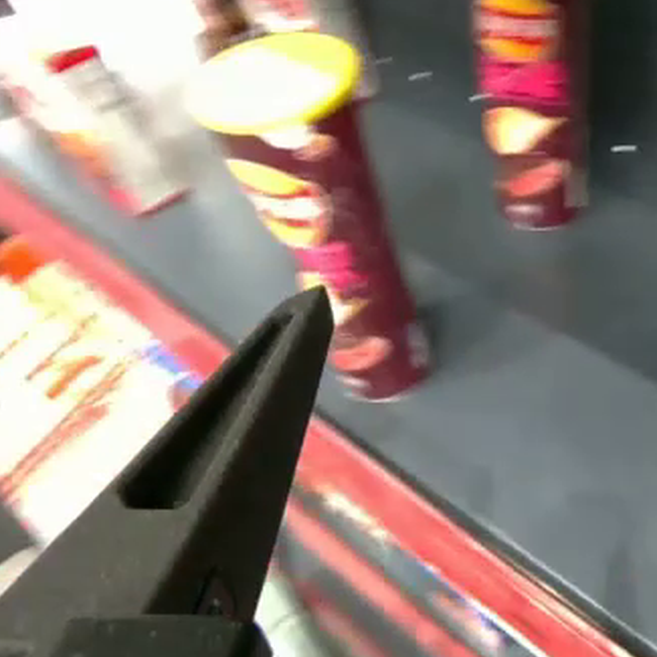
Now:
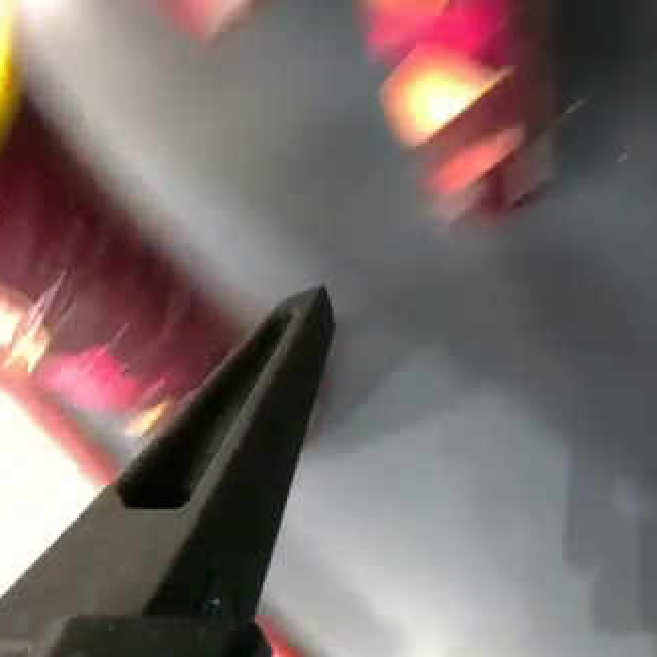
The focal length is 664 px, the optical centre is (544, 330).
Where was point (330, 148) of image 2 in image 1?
[420, 162]
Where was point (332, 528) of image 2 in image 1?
[438, 404]
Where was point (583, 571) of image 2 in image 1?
[630, 424]
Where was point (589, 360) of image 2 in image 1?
[627, 290]
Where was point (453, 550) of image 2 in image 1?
[531, 414]
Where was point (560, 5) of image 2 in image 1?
[597, 46]
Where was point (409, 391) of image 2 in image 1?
[491, 314]
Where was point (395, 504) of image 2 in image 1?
[484, 387]
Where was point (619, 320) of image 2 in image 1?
[649, 264]
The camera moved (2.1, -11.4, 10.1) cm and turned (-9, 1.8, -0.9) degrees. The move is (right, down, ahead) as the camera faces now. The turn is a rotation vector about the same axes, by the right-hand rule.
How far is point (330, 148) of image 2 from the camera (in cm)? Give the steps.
In image 1: (420, 162)
Lens distortion: small
Without the rotation = (420, 162) rotated by (9, -1.8, 0.9) degrees = (394, 42)
Shift in y = 42 - 148 = -106 px
Pixels from centre = 42 - 330 = -288 px
Depth = (focal length * move down - pixels from centre * move ahead) / shift = (664 * (-11.4) - (-288) * 10.1) / (-106) = (-7569.6 - (-2908.8)) / (-106) = -4660.8 / (-106) = 44.0 cm
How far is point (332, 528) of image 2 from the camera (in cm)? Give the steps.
In image 1: (438, 404)
Lens distortion: small
Without the rotation = (438, 404) rotated by (9, -1.8, 0.9) degrees = (417, 298)
Shift in y = 298 - 528 = -230 px
Pixels from centre = 298 - 330 = -32 px
Depth = (focal length * move down - pixels from centre * move ahead) / shift = (664 * (-11.4) - (-32) * 10.1) / (-230) = (-7569.6 - (-323.2)) / (-230) = -7246.4 / (-230) = 31.5 cm
